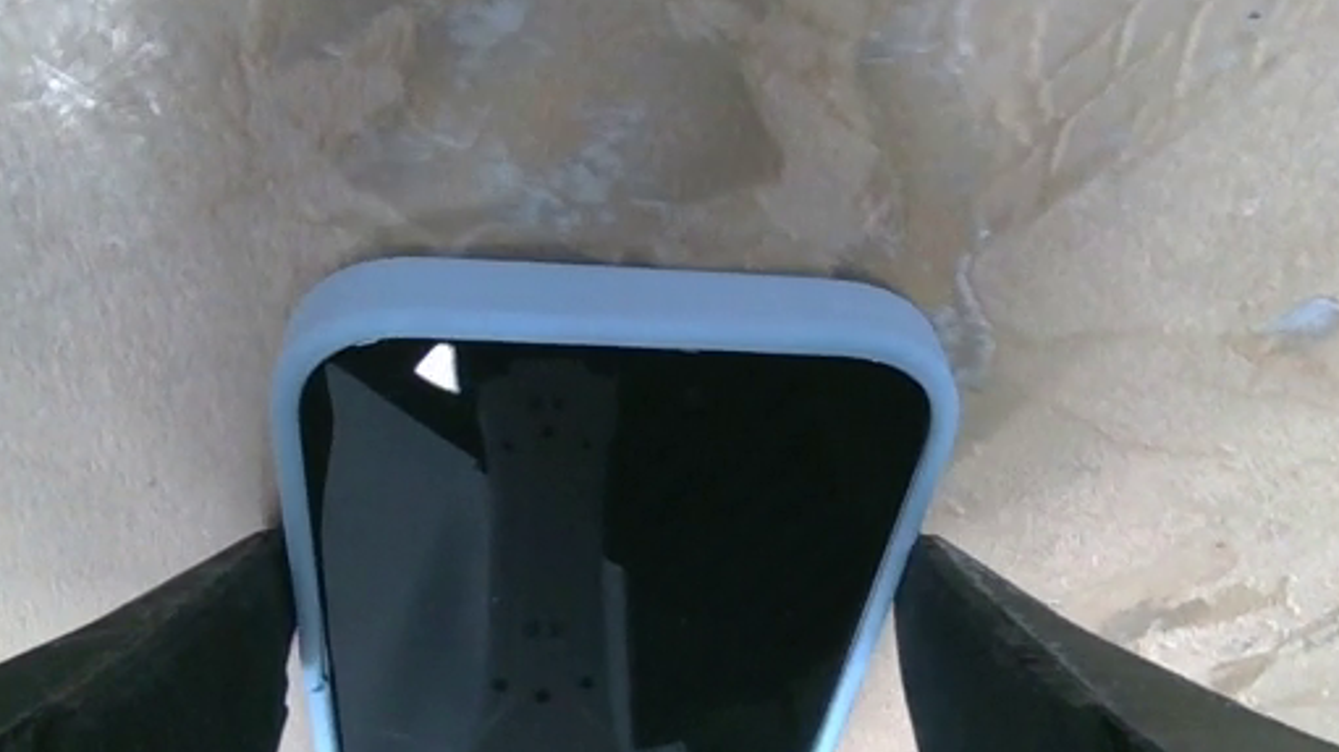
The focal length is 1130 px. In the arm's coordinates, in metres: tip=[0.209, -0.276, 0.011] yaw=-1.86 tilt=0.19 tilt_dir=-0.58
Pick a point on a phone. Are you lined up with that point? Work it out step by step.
Phone: at (611, 459)
Spot straight below the gripper: (596, 550)
Gap right in the image ≈ 0.002 m
Gap up in the image ≈ 0.024 m
Image right, in the arm's axes = (cos(yaw), sin(yaw)) = (cos(-1.86), sin(-1.86)) = (-0.285, -0.958)
Image up, in the arm's axes = (-sin(yaw), cos(yaw)) = (0.958, -0.285)
Move = gap right * image right + gap up * image up = 0.002 * (-0.285, -0.958) + 0.024 * (0.958, -0.285) = (0.022, -0.009) m
New position = tip + move = (0.209, -0.276) + (0.022, -0.009) = (0.231, -0.285) m
Distance to move = sqrt(0.022^2 + (-0.009)^2) = 0.024 m
Lined up (within 0.02 m)? 0.024 >= 0.02, so no
